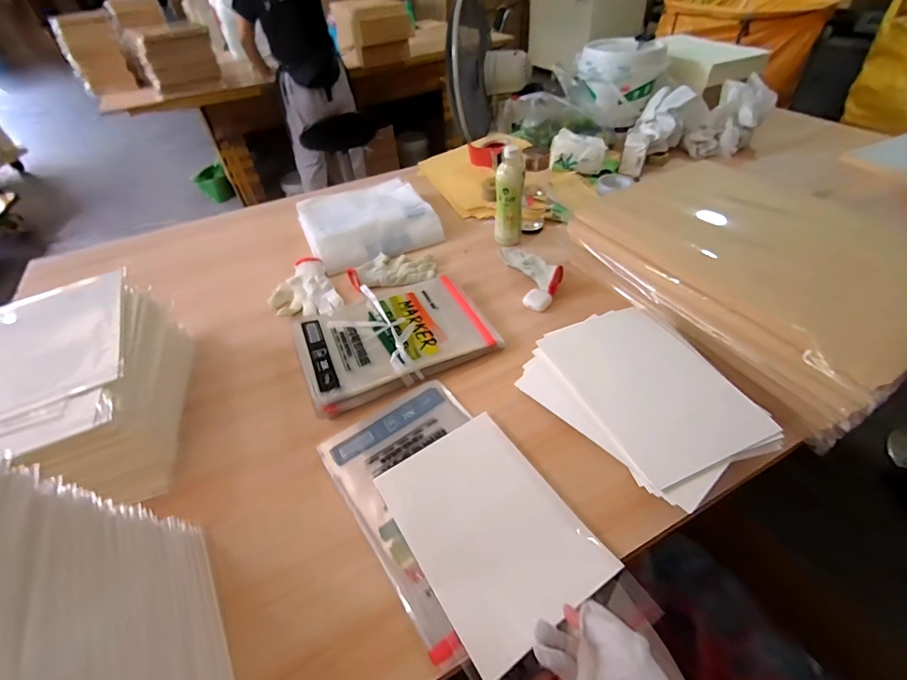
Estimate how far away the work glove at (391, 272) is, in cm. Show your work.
Opposite edges: (347, 274), (436, 265)
True size ≈ 20.0 cm
Size in the image = √((436 − 347)² + (274 − 265)²) = 89 px
Focal length ≈ 410 px
Distance = focal length × true size ÷ size in the image = 410 × 20.0 ÷ 89 = 92.1 cm
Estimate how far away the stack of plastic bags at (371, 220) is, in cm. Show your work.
Opposite edges: (308, 243), (433, 208)
True size ≈ 32.9 cm
Size in the image = √((433 − 308)² + (243 − 208)²) = 130 px
Distance = focal length × true size ÷ size in the image = 410 × 32.9 ÷ 130 = 103.8 cm
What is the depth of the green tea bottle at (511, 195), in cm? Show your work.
Opposite edges: (510, 144), (508, 246)
True size ≈ 23.0 cm
Size in the image = √((510 − 508)² + (246 − 144)²) = 102 px
Distance = focal length × true size ÷ size in the image = 410 × 23.0 ÷ 102 = 92.5 cm
